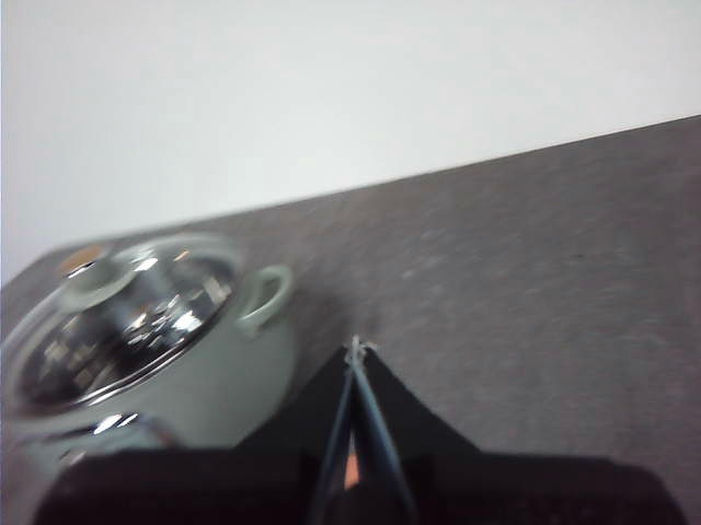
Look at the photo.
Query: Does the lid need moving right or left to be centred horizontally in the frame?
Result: right
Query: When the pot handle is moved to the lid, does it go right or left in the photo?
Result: left
